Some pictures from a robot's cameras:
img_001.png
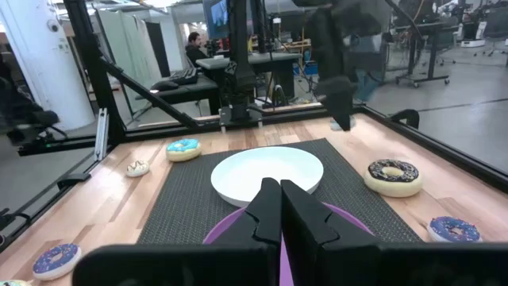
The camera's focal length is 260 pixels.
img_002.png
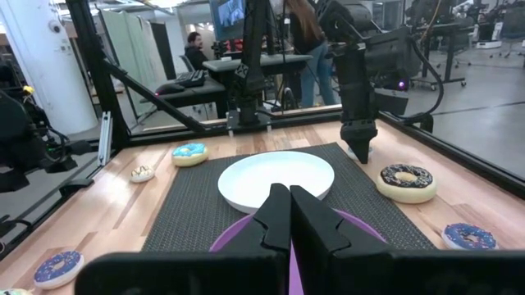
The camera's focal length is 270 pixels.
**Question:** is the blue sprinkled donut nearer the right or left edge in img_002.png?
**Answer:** right

